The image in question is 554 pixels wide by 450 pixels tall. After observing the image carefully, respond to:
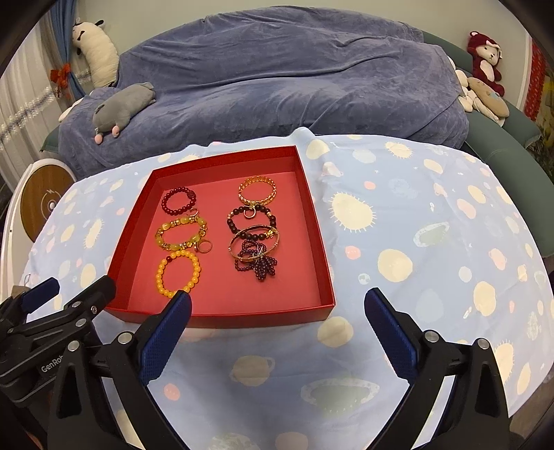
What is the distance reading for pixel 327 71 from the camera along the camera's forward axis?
2.898 ft

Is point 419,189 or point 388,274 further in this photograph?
point 419,189

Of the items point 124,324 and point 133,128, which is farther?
point 133,128

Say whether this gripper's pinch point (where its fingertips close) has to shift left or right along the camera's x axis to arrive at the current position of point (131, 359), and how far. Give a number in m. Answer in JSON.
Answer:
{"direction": "left", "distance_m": 0.053}

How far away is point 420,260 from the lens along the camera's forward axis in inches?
8.79

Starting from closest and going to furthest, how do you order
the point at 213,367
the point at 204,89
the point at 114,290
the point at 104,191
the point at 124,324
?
1. the point at 114,290
2. the point at 213,367
3. the point at 124,324
4. the point at 104,191
5. the point at 204,89

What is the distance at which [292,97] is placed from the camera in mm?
725

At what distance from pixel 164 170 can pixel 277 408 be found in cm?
36.3

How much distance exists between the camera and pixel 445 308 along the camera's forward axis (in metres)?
0.183

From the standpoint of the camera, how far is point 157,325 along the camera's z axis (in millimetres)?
73

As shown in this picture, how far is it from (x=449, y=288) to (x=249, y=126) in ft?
2.668

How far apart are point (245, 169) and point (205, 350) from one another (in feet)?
0.859

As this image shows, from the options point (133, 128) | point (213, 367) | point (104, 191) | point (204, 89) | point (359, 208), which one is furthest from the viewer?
point (204, 89)

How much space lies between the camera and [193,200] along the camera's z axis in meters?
0.311

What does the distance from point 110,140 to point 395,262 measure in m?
1.212

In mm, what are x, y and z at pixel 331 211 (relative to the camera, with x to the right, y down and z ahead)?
(69, -27, 268)

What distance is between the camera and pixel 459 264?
0.692 feet

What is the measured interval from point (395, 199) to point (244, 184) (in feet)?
0.767

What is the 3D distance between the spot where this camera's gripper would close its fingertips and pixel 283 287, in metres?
0.096

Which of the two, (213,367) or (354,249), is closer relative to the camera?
(213,367)

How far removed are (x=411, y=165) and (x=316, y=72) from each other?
90.3 cm

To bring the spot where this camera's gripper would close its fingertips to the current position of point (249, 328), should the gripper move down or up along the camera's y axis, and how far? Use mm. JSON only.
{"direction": "down", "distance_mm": 58}

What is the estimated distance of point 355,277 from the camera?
22.2cm

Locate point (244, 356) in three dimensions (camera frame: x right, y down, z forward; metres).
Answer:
(-0.032, 0.119, 0.180)

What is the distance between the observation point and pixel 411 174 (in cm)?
32.4

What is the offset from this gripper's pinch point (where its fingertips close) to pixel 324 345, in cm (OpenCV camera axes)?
(4.3, 7.0, 5.2)

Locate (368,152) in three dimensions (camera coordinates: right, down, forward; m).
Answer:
(0.176, -0.156, 0.371)
